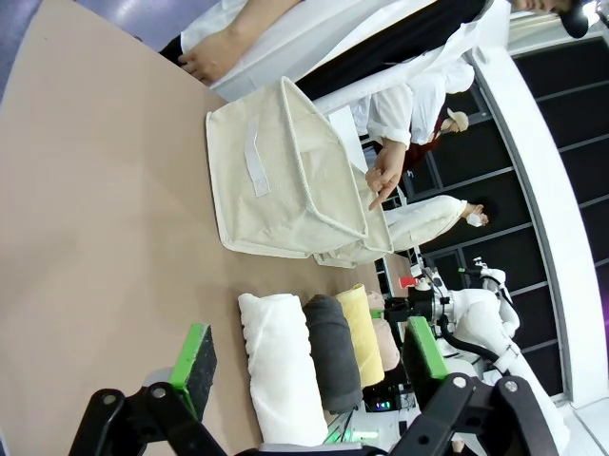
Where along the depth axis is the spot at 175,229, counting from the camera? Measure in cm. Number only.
37.3
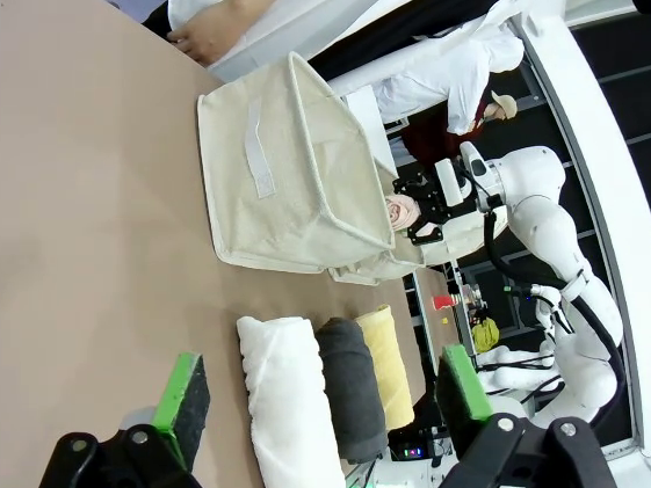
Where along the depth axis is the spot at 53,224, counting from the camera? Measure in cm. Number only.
26.1
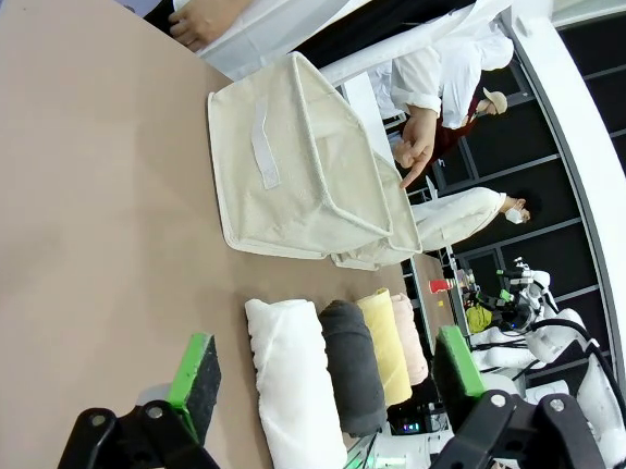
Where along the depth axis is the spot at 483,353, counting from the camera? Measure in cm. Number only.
200.1
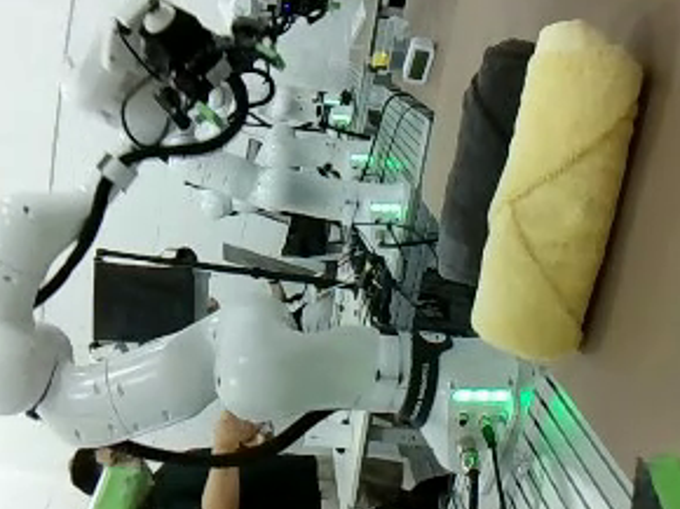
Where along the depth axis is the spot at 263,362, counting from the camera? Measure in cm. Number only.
105.7
